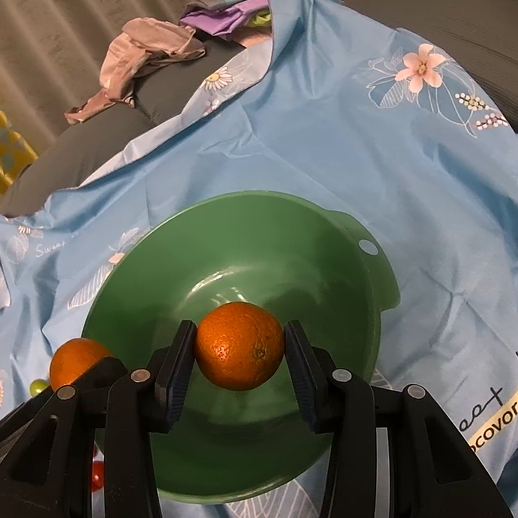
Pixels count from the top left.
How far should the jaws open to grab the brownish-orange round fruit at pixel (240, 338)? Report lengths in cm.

3.7 centimetres

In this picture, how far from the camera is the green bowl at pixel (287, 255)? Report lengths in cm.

20.7 centimetres

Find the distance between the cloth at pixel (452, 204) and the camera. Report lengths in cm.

19.3 centimetres

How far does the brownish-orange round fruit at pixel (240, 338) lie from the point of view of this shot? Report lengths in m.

0.099 metres

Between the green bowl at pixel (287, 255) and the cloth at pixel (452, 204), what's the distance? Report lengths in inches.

7.3 inches

